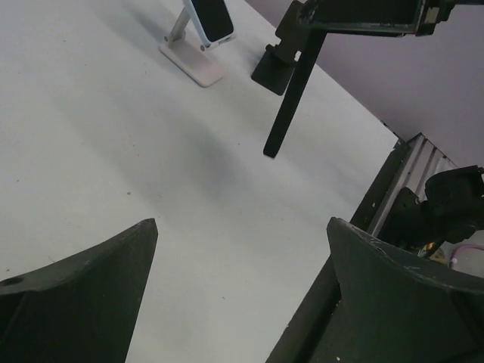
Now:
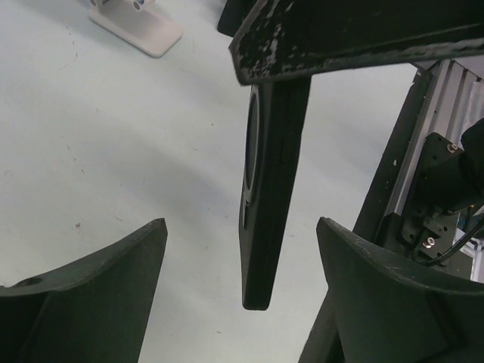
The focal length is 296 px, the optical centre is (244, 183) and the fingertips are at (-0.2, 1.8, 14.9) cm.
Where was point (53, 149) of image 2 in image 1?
[119, 135]
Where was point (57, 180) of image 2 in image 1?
[118, 157]
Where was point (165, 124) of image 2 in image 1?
[204, 135]
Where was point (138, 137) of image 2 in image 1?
[183, 139]
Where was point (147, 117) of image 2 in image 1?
[191, 127]
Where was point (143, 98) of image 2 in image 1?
[190, 113]
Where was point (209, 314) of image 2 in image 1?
[218, 283]
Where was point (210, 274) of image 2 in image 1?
[222, 253]
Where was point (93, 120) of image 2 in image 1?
[151, 121]
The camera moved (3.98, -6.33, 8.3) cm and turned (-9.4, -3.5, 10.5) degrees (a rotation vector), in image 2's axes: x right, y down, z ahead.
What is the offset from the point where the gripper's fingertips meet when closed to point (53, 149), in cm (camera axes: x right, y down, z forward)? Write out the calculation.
Match in image 1: (119, 135)
Lens distortion: small
Corrected for the turn = (119, 135) rotated by (9.4, 3.5, -10.5) degrees = (125, 108)
Disparity in x = 125 - 53 = 72 px
Pixels from centre = 125 - 244 = -119 px
Depth = (focal length * move right - pixels from centre * move ahead) / disparity = (296 * 3.98 - (-119) * 8.3) / 72 = (1178.08 - (-987.7)) / 72 = 2165.78 / 72 = 30.1 cm
Right of the camera ≈ -19.7 cm
Down from the camera ≈ -3.6 cm
Offset = (right, down, depth) - fingertips = (-19.7, -3.6, 30.1) - (-0.2, 1.8, 14.9) = (-19.5, -5.4, 15.2) cm
Between the fingers? no
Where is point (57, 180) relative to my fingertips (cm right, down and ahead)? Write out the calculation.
Match in image 1: (118, 157)
Lens distortion: small
Corrected for the turn = (118, 157) rotated by (9.4, 3.5, -10.5) degrees = (129, 130)
Disparity in x = 129 - 57 = 72 px
Pixels from centre = 129 - 244 = -115 px
Depth = (focal length * move right - pixels from centre * move ahead) / disparity = (296 * 3.98 - (-115) * 8.3) / 72 = (1178.08 - (-954.5)) / 72 = 2132.58 / 72 = 29.6 cm
Right of the camera ≈ -18.9 cm
Down from the camera ≈ -0.4 cm
Offset = (right, down, depth) - fingertips = (-18.9, -0.4, 29.6) - (-0.2, 1.8, 14.9) = (-18.7, -2.2, 14.7) cm
Between the fingers? no
